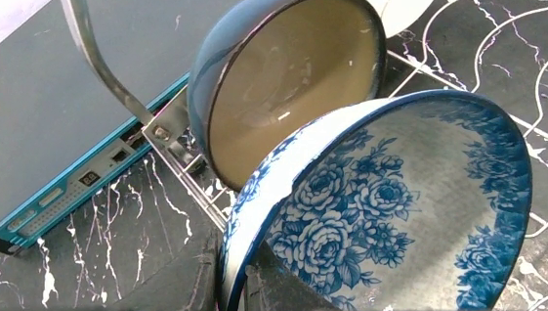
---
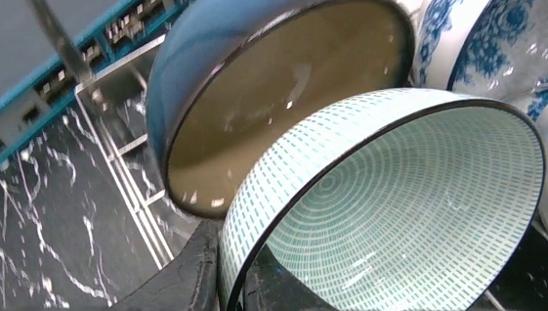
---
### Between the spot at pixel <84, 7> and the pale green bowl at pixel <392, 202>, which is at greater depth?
Between the spot at pixel <84, 7> and the pale green bowl at pixel <392, 202>, the greater distance from the camera belongs to the spot at pixel <84, 7>.

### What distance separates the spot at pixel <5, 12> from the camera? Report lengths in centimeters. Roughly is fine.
Along the camera's viewing axis, the spot at pixel <5, 12> is 32 centimeters out.

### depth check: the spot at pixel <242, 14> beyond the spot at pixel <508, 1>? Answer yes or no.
no

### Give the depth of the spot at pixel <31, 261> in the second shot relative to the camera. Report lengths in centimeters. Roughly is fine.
The depth of the spot at pixel <31, 261> in the second shot is 26 centimeters.

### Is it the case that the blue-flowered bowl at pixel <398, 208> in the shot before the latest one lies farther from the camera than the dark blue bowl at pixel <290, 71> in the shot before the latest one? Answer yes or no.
no

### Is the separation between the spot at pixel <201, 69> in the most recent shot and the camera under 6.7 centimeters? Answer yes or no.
no

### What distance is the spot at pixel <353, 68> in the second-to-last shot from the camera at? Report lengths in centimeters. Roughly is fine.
The spot at pixel <353, 68> in the second-to-last shot is at a depth of 27 centimeters.

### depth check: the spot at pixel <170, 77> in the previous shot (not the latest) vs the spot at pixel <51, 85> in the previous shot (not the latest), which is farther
Checking the spot at pixel <170, 77> in the previous shot (not the latest) against the spot at pixel <51, 85> in the previous shot (not the latest), the farther from the camera turns out to be the spot at pixel <51, 85> in the previous shot (not the latest).

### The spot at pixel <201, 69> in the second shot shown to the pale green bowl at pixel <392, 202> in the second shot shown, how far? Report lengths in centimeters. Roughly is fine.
The Euclidean distance from the spot at pixel <201, 69> in the second shot shown to the pale green bowl at pixel <392, 202> in the second shot shown measures 9 centimeters.

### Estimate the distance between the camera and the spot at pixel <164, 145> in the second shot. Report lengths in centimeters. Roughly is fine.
Measured from the camera, the spot at pixel <164, 145> in the second shot is 15 centimeters away.

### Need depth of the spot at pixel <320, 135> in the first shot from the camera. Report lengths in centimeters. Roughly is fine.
The estimated depth of the spot at pixel <320, 135> in the first shot from the camera is 11 centimeters.

